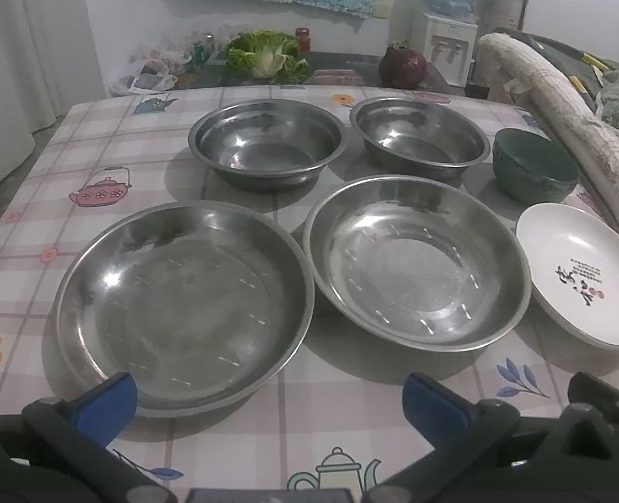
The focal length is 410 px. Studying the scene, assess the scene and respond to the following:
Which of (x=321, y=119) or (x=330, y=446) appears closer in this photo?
(x=330, y=446)

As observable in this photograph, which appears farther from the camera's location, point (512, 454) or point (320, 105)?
point (320, 105)

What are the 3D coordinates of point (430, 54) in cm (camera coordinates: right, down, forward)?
(61.9, -98.8, 183.2)

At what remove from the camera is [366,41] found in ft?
6.630

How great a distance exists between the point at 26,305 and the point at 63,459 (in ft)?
1.034

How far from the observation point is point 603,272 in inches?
14.37

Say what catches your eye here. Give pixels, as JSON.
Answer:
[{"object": "water dispenser", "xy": [445, 15]}, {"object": "dark green bowl", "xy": [536, 172]}]

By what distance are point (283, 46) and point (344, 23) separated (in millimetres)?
1475

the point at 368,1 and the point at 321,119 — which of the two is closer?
the point at 321,119

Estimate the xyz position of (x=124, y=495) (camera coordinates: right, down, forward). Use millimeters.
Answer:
(-30, 40, 54)

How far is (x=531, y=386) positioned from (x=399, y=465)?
0.427 feet

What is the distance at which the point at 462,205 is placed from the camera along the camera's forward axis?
0.378 metres

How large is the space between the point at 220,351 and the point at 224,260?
0.274 ft

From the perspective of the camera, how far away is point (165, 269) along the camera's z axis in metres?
0.327

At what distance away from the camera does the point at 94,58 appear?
1459 millimetres

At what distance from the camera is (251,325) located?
30.0 centimetres

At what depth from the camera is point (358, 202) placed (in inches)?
15.24

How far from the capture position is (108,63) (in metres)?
1.579
